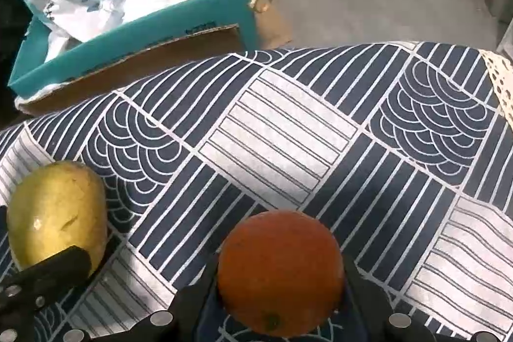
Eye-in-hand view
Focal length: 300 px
the round orange width, estimated:
41mm
